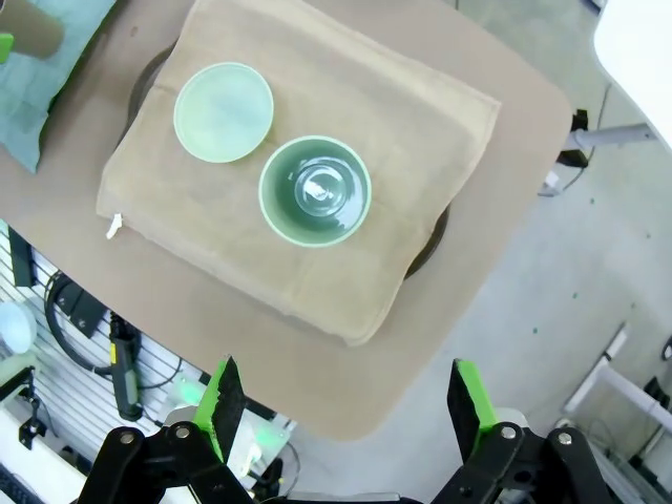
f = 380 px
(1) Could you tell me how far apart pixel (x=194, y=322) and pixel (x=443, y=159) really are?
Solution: about 38.0 cm
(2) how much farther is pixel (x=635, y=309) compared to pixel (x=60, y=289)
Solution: about 83.7 cm
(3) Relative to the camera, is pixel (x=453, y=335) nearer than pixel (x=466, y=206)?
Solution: no
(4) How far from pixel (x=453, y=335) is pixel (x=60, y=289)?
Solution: about 130.0 cm
